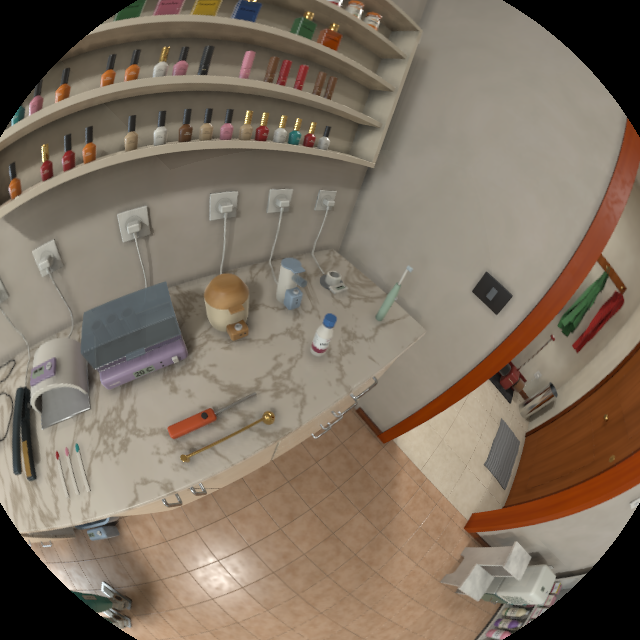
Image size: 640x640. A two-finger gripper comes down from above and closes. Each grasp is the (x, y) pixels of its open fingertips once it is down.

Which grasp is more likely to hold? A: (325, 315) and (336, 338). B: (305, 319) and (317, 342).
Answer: A

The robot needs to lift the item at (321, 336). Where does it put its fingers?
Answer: [[317, 324], [336, 332]]

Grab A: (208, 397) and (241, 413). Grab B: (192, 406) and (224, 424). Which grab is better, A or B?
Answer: B

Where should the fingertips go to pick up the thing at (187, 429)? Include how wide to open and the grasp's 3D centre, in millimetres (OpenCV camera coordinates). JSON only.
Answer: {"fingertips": [[209, 405], [218, 425]], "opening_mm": 48, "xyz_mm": [-217, 195, 390]}

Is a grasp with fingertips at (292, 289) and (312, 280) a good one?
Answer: No

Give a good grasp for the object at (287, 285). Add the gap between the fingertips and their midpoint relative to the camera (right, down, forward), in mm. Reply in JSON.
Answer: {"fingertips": [[277, 272], [305, 277]], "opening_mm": 79, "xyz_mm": [-79, -125, 604]}

